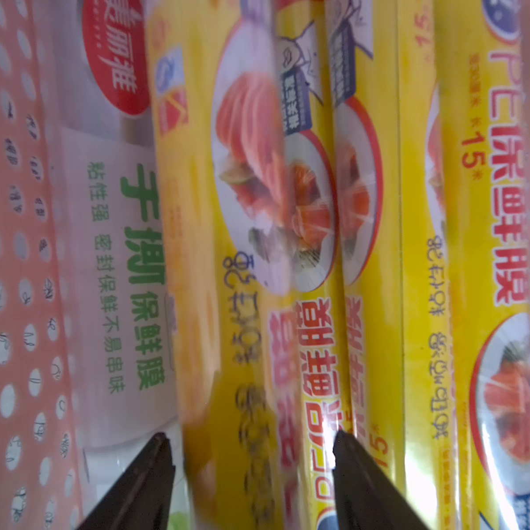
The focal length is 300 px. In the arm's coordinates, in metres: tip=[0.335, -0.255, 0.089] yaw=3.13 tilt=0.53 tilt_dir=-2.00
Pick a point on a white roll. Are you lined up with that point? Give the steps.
White roll: at (118, 275)
Going straight down, the gripper lands at: (258, 440)
Error right in the image ≈ -0.048 m
Error up in the image ≈ 0.049 m
Image right, in the arm's axes = (cos(yaw), sin(yaw)) = (cos(3.13), sin(3.13)) = (-1.000, 0.012)
Image up, in the arm's axes = (-sin(yaw), cos(yaw)) = (-0.012, -1.000)
Move = error right × image right + error up × image up = -0.048 × (-1.000, 0.012) + 0.049 × (-0.012, -1.000) = (0.047, -0.050) m
New position = tip + move = (0.335, -0.255) + (0.047, -0.050) = (0.382, -0.305) m
Length of the move = √(0.047² + (-0.050)²) = 0.069 m
Lined up (within 0.02 m)? 0.069 ≥ 0.02, so no
